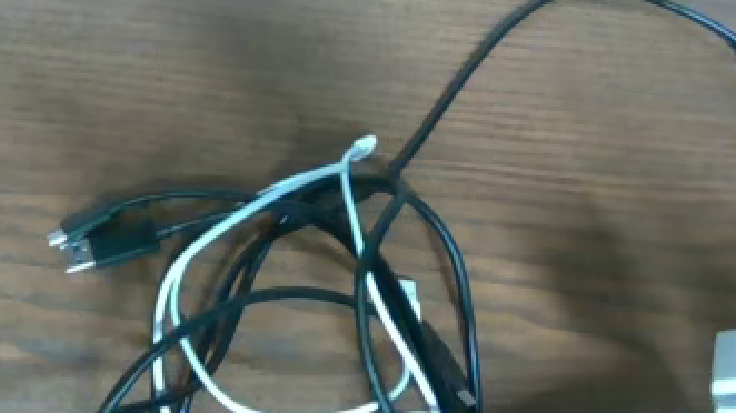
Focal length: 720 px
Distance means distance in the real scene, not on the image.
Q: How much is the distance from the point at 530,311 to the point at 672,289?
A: approx 7.7 centimetres
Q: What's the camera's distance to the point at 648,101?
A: Somewhere near 39.5 centimetres.
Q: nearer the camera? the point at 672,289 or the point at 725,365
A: It's the point at 725,365.
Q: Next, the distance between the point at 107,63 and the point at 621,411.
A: Roughly 28.1 centimetres.
